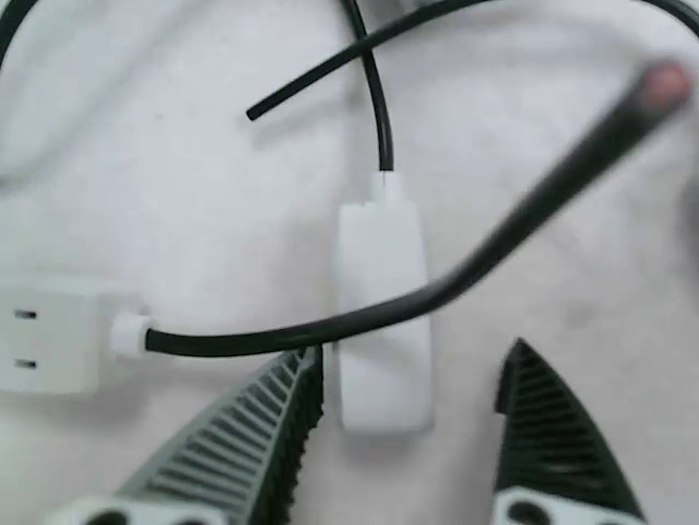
<question>Which lies at the greater depth: the spot at (588, 492) or the spot at (57, 173)?</question>
<answer>The spot at (57, 173)</answer>
<question>Is it the spot at (51, 360) or the spot at (245, 406) that's closer to the camera?</question>
<answer>The spot at (245, 406)</answer>
<question>Checking: how far is the spot at (374, 246) from my camera right now?</question>
<answer>4.3 inches</answer>
<question>Is the spot at (46, 345) less than 9 inches out from the lens? (yes/no)</question>
<answer>Yes</answer>
<question>Is the spot at (168, 479) at less than 2 inches from the camera? (yes/no)</question>
<answer>No</answer>
<question>I'd like to know the distance between the spot at (588, 492) and the spot at (168, 479).</question>
<answer>2.7 inches</answer>
